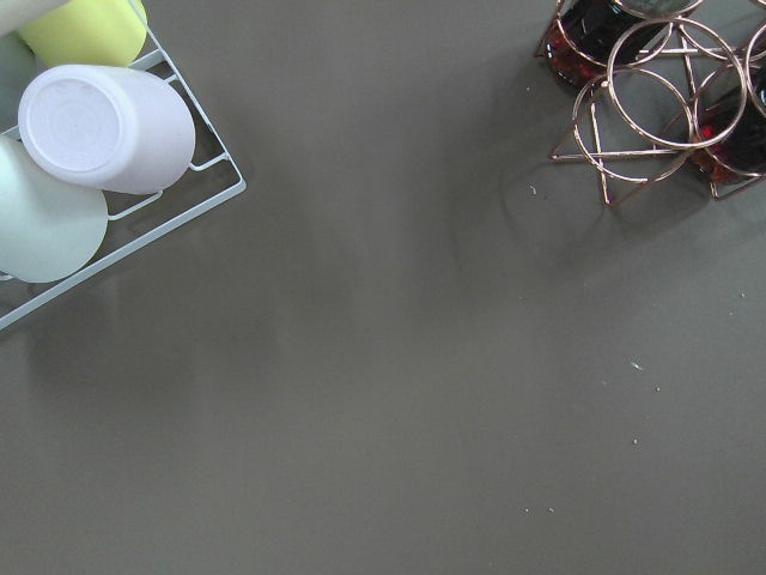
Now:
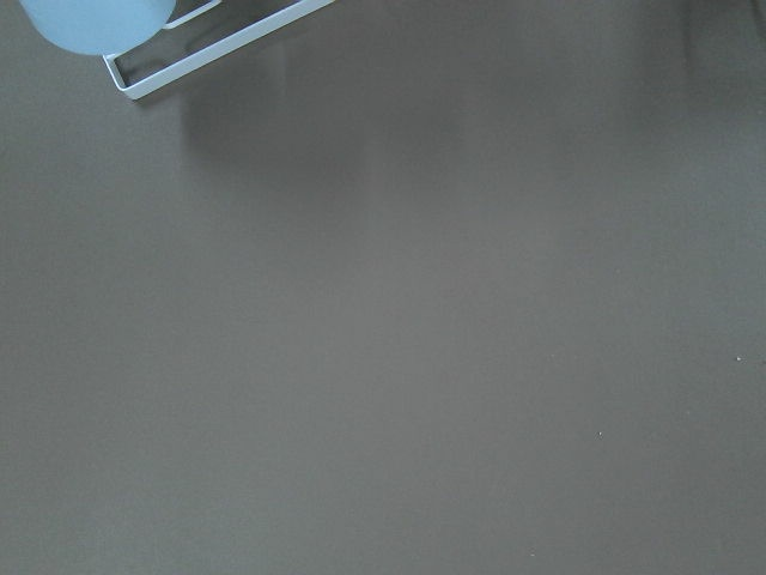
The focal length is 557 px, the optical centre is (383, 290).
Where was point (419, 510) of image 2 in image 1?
out of view
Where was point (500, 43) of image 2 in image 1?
[302, 261]
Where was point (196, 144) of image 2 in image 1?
[41, 374]
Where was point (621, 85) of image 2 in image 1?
[405, 286]
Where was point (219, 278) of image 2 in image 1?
[68, 495]
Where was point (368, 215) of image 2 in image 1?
[199, 421]
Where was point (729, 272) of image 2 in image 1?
[510, 435]
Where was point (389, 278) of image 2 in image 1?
[222, 476]
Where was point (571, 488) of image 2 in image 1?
out of view
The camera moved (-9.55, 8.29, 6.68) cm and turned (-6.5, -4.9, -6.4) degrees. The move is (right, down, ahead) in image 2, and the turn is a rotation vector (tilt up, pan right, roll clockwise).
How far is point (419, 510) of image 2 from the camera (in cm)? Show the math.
Same point in image 1: out of view, so can't triangulate
Estimated depth ≈ 34.4 cm
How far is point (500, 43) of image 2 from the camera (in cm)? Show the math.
Same point in image 1: (302, 261)
Lens distortion: small
With the camera's turn undone = (302, 261) rotated by (6.5, 4.9, 6.4) degrees = (357, 191)
Disparity in y = 191 − 43 = 148 px
Pixels from centre = 191 − 290 = -99 px
Depth = (focal length × move down − pixels from centre × move ahead) / disparity = (557 × 8.29 − (-99) × 6.68) / 148 = (4617.53 − (-661.32)) / 148 = 5278.85 / 148 = 35.7 cm
